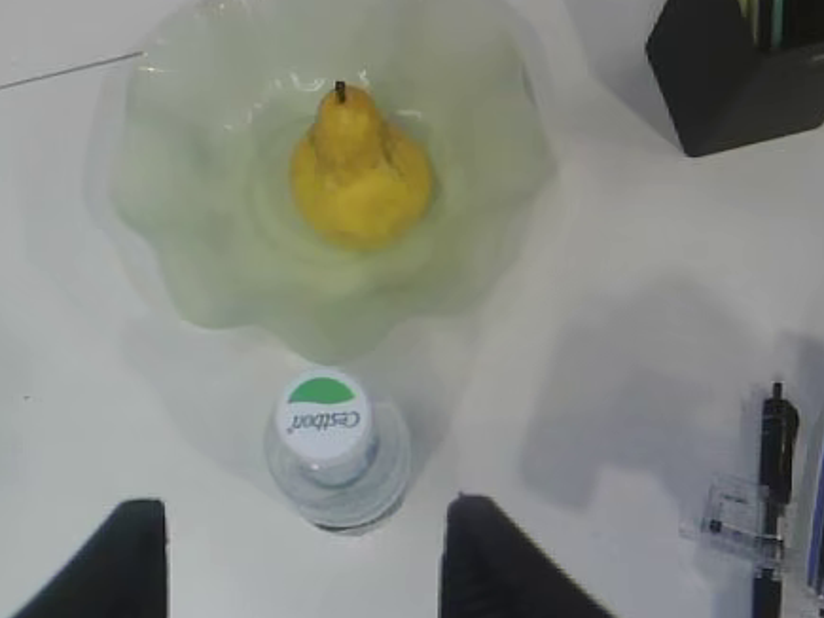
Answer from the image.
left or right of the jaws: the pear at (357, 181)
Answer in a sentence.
The pear at (357, 181) lies to the gripper's right.
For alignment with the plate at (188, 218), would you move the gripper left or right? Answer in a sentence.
The side of the gripper that the plate at (188, 218) is on is the left.
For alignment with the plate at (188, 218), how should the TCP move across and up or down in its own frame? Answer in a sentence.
In gripper coordinates, pointing the fingers straight at the plate at (188, 218) calls for a shift of 6 cm to the left and 5 cm down.
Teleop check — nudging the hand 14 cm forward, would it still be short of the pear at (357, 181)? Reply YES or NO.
YES
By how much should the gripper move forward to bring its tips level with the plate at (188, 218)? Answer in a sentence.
In the gripper's forward direction, the gap from the tips to the plate at (188, 218) measures 38 cm.
